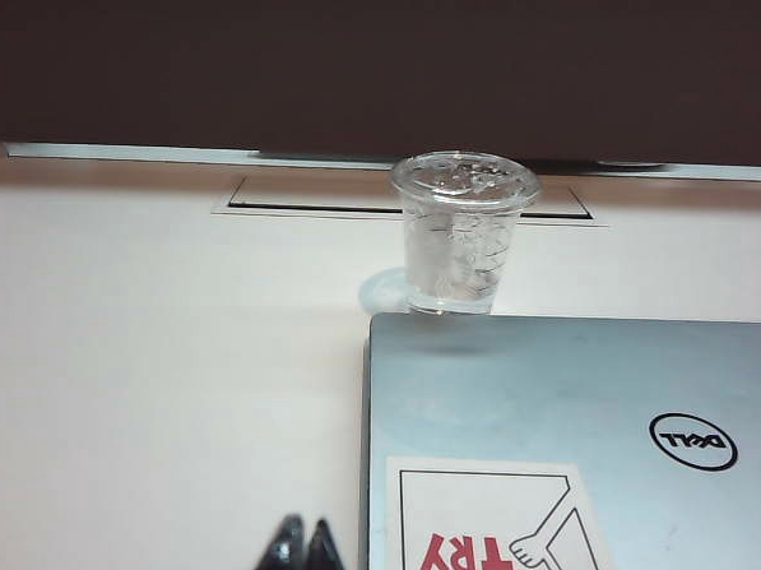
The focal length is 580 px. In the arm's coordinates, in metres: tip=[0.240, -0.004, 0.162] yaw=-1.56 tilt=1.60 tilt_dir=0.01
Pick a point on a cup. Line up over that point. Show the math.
Cup: at (464, 198)
Where the gripper would land: below the picture
Offset right in the picture ≈ 0.065 m
Offset up in the picture ≈ 0.265 m
Picture right, in the arm's axes = (cos(yaw), sin(yaw)) = (cos(-1.56), sin(-1.56)) = (0.011, -1.000)
Picture up, in the arm's axes = (-sin(yaw), cos(yaw)) = (1.000, 0.011)
Move = offset right * picture right + offset up * picture up = 0.065 * (0.011, -1.000) + 0.265 * (1.000, 0.011) = (0.266, -0.062) m
New position = tip + move = (0.240, -0.004) + (0.266, -0.062) = (0.506, -0.066) m
Length of the move = sqrt(0.266^2 + (-0.062)^2) = 0.273 m
Lined up to begin with (within 0.02 m)? 0.273 >= 0.02, so no
